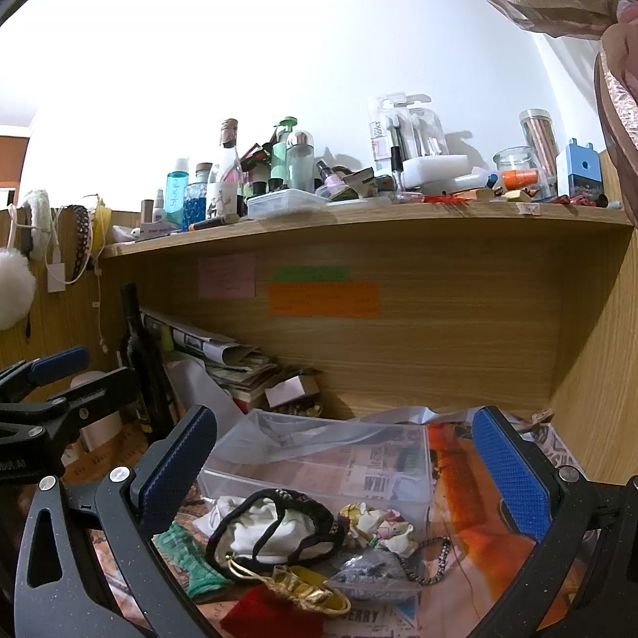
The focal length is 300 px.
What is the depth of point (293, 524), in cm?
22.7
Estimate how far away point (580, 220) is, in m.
0.21
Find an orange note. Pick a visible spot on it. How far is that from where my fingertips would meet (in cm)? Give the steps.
Where the fingertips would meet: pixel (347, 409), depth ≈ 12.9 cm
Orange note: pixel (356, 300), depth ≈ 51.2 cm
Forward = object depth − fingertip depth = 51.2 − 12.9 = 38.3 cm
Right of the fingertips ≈ 1.9 cm
Down from the fingertips ≈ -7.9 cm
Straight-line distance = √(forward² + right² + down²) = √(38.3² + 1.9² + (-7.9)²) = 39.2 cm
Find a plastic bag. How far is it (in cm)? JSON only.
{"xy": [372, 574], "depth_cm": 19.3}
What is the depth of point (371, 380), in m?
0.53
